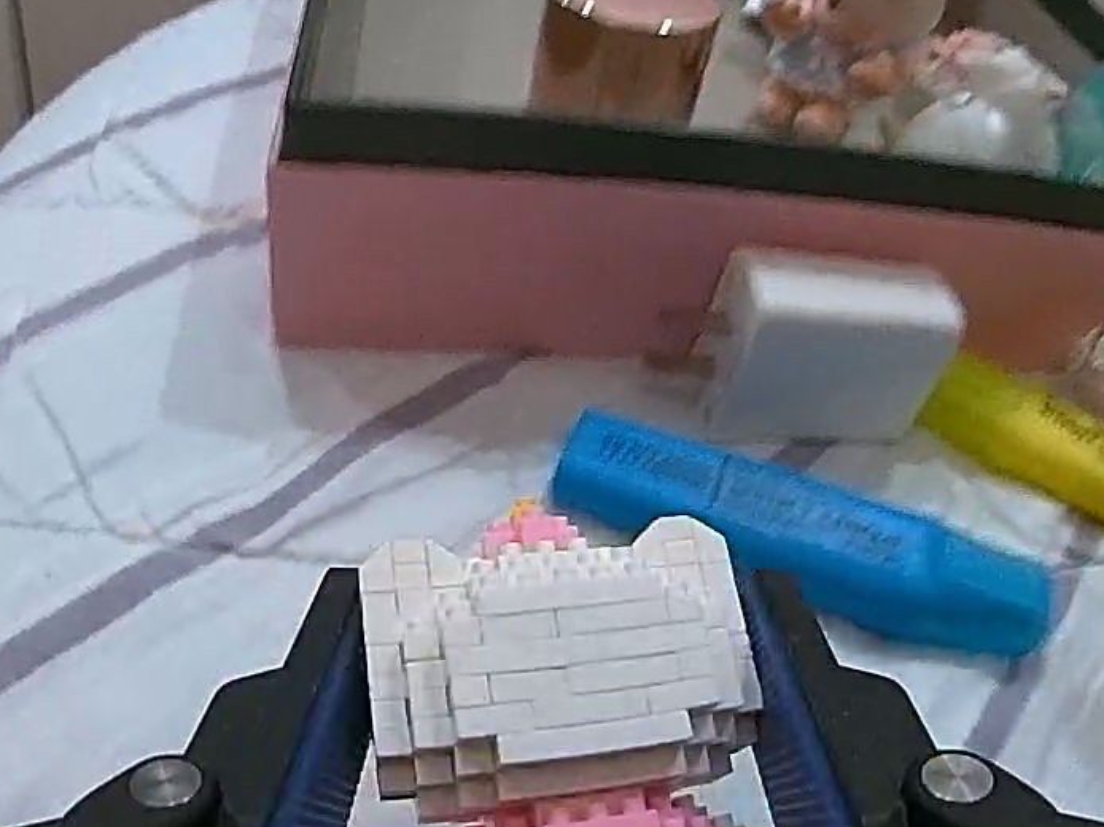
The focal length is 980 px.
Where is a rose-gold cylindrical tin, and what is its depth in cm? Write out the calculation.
Position in the image: (630, 24)
Edges: (542, 24), (709, 55)
Size in pixels = √((709 - 542)² + (55 - 24)²) = 170 px
Real size ≈ 4.2 cm
Distance from the camera = focal length × real size / size in pixels = 980 × 4.2 / 170 = 24.2 cm
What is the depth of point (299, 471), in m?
0.179
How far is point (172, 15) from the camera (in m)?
1.101
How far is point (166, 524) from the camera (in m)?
0.164
